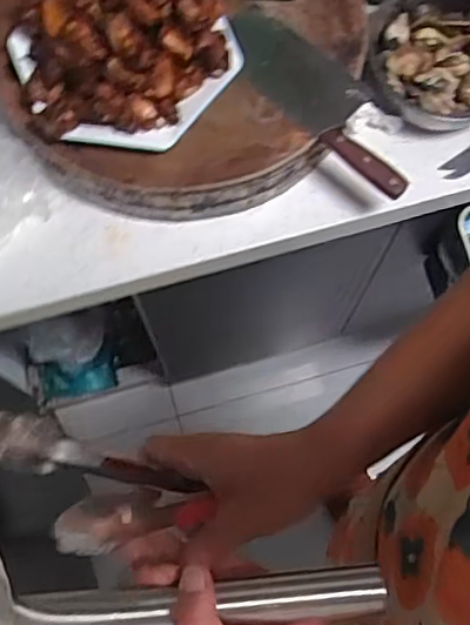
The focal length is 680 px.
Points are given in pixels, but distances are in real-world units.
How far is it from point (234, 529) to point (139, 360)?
1.097 metres

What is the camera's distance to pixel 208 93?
31.38 inches

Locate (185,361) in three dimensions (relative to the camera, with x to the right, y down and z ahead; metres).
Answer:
(-0.109, 0.108, 1.495)

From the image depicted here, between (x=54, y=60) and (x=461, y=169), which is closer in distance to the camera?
(x=54, y=60)

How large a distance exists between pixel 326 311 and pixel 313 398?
0.340m

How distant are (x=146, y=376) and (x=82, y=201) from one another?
29.84 inches

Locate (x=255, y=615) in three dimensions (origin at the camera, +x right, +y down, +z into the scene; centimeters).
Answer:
(1.2, 18.2, 39.9)

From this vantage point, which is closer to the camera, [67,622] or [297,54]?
[67,622]

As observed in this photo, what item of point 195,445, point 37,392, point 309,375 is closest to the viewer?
point 195,445

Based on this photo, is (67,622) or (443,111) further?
(443,111)

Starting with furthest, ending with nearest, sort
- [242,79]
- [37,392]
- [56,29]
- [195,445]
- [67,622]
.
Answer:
[37,392], [242,79], [56,29], [195,445], [67,622]

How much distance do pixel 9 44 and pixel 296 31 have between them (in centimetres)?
33.8

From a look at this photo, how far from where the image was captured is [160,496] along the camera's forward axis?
0.485 meters

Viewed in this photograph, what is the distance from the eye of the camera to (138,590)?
0.410 m

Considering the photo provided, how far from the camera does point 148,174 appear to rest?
78.9 centimetres

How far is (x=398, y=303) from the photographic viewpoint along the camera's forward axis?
1.453 meters

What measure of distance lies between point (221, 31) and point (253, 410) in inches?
40.89

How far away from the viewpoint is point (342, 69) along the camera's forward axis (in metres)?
0.833

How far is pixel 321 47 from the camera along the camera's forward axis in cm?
83.9

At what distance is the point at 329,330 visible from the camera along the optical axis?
5.002 feet

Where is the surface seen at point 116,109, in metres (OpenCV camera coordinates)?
(-0.128, -0.220, 0.759)

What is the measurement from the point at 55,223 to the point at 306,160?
31.8 centimetres

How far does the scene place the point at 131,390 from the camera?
61.62 inches
